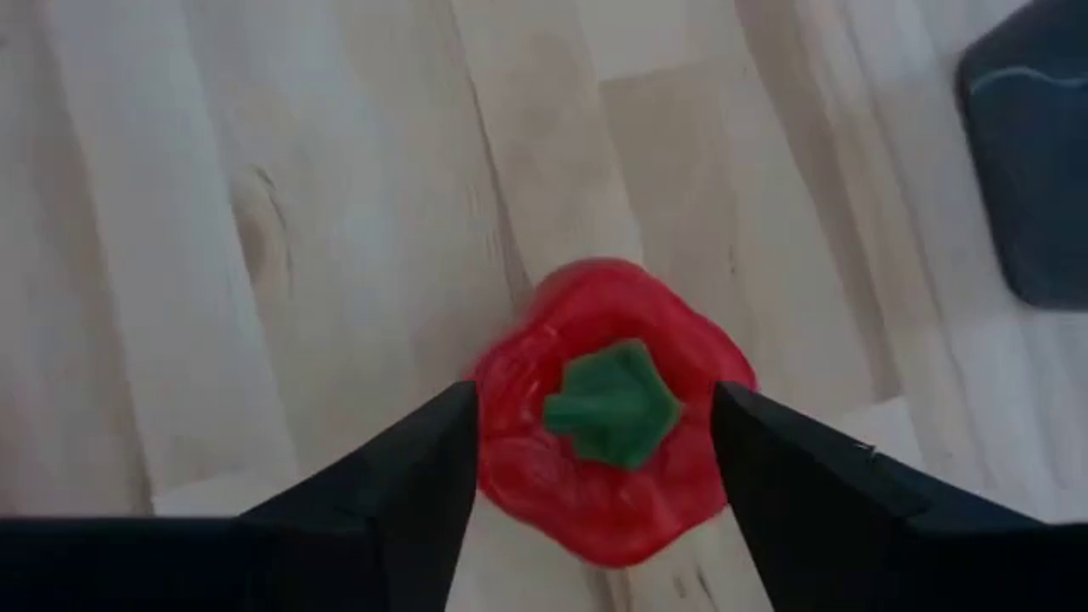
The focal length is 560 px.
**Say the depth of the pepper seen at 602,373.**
12.8 centimeters

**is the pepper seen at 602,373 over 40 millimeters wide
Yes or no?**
yes

